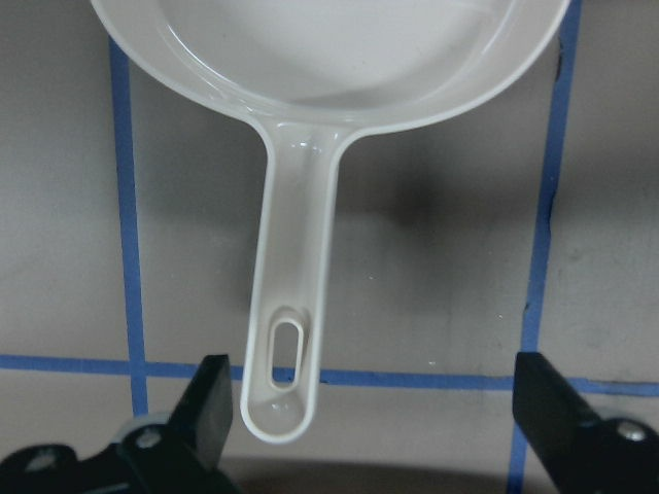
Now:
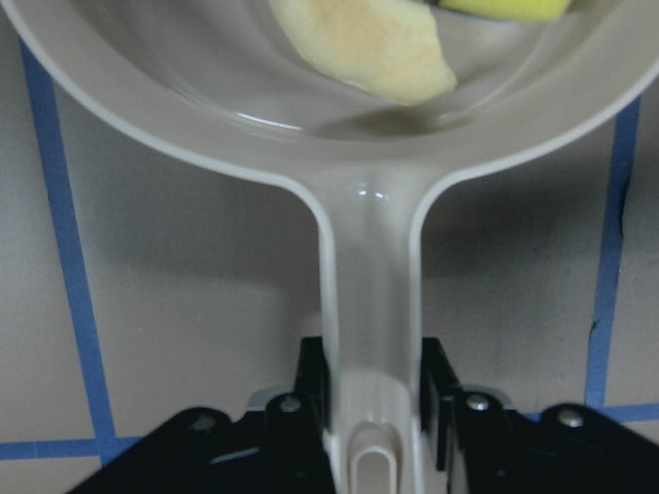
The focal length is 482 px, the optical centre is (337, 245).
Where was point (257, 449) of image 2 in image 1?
on the gripper
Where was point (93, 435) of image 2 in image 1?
[127, 358]
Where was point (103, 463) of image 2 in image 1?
[132, 382]
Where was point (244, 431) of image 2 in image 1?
on the gripper
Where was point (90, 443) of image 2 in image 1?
[124, 364]
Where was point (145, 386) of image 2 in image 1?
[171, 321]
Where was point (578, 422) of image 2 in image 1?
on the gripper
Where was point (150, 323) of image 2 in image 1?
[181, 272]
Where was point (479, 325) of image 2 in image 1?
[434, 297]
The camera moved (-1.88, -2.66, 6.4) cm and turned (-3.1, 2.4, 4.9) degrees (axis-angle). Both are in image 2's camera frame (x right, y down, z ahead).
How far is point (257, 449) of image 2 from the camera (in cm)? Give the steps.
Same point in image 1: it moves with the camera, so can't triangulate
Depth by eye ~ 8.6 cm
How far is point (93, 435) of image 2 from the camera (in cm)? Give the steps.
Same point in image 1: (127, 358)
Lens distortion: small
With the camera's turn undone = (127, 358) rotated by (3.1, -2.4, -4.9) degrees = (115, 351)
Parallax in y = 351 - 435 = -84 px
Pixels from centre = 351 - 245 = 106 px
Depth = (focal length * move down - pixels from centre * move ahead) / parallax = (482 * (-2.66) - 106 * 6.4) / (-84) = (-1282.12 - 678.4) / (-84) = -1960.52 / (-84) = 23.3 cm
